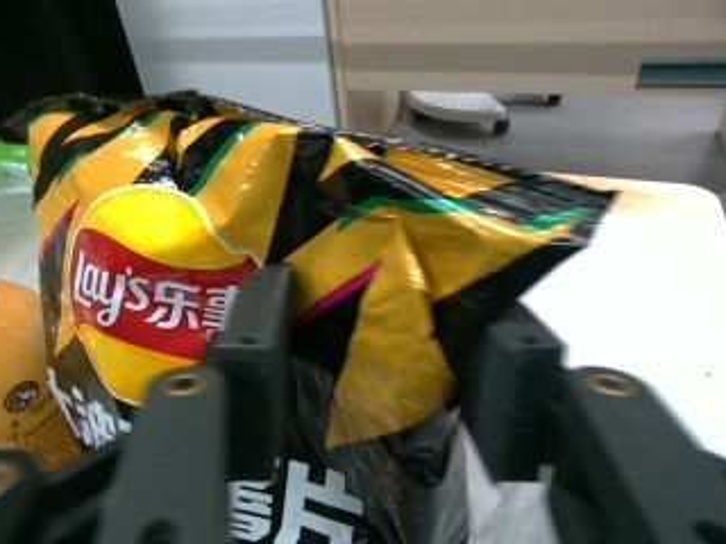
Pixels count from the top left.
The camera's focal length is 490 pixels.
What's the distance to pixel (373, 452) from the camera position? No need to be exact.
about 96 millimetres
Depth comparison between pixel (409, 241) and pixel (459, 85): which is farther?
pixel (459, 85)
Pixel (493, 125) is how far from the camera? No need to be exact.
about 1933 millimetres
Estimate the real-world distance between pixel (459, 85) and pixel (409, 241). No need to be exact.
about 1460 millimetres
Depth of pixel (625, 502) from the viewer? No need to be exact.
about 53 millimetres
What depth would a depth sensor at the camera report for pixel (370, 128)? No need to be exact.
about 1803 millimetres
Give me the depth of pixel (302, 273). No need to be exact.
about 95 millimetres
